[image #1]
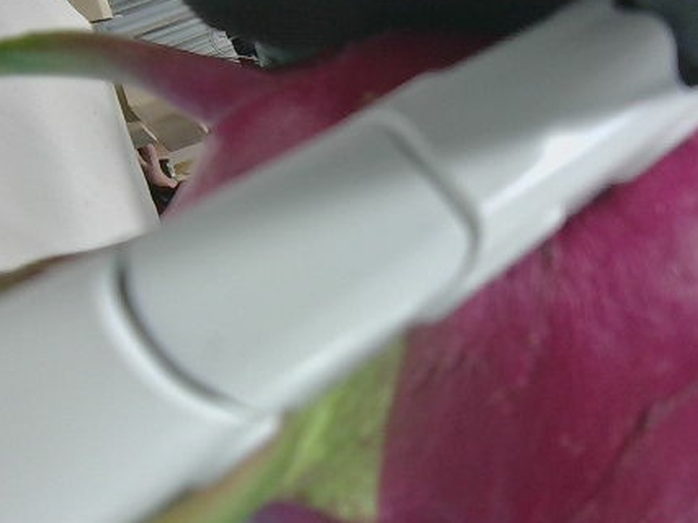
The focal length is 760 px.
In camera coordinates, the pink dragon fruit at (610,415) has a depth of 3.0 inches.
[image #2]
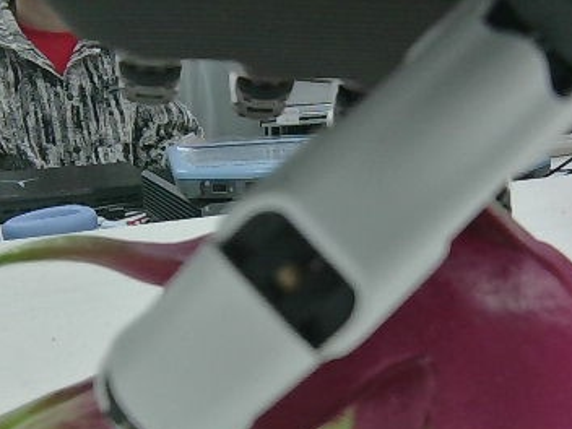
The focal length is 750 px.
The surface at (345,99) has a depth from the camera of 5.5 inches.
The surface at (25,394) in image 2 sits 11.9 inches from the camera.
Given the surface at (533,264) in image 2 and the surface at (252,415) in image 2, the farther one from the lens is the surface at (533,264) in image 2.
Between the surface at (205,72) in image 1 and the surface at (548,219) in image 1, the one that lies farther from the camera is the surface at (205,72) in image 1.
